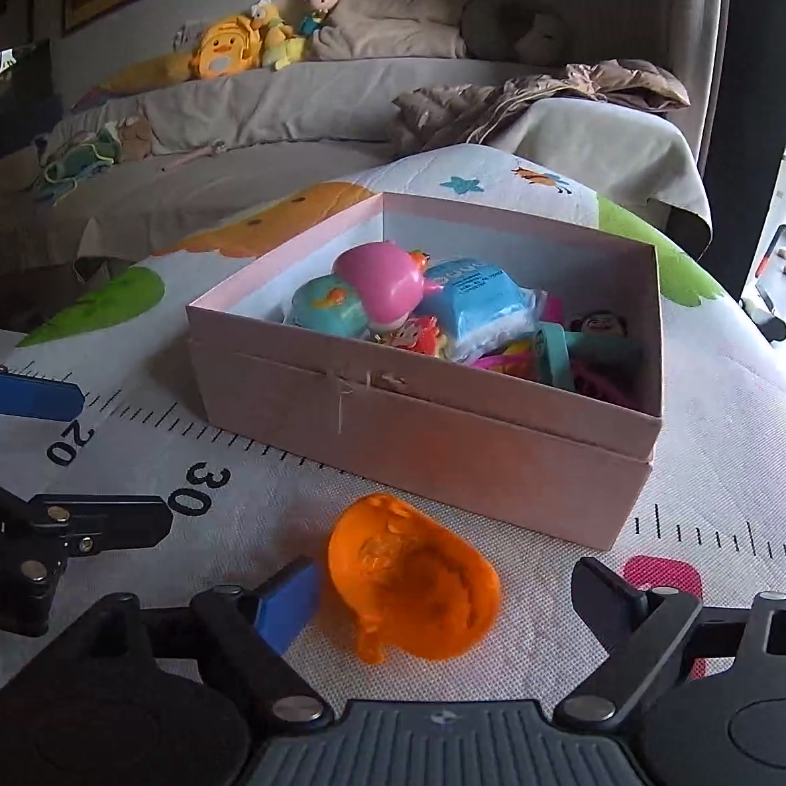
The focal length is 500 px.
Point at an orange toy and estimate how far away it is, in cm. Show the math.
Pixel: (417, 581)
Edges: (411, 505), (415, 657)
Span in the image = √((415 − 411)² + (657 − 505)²) = 152 px
Physical span ≈ 4.8 cm
Depth = focal length × physical span / span in the image = 500 × 4.8 / 152 = 15.8 cm
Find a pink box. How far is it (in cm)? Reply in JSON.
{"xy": [437, 422], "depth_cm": 17.4}
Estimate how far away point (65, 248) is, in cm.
100.3
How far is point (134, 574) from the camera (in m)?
0.17
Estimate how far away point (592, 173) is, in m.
0.65
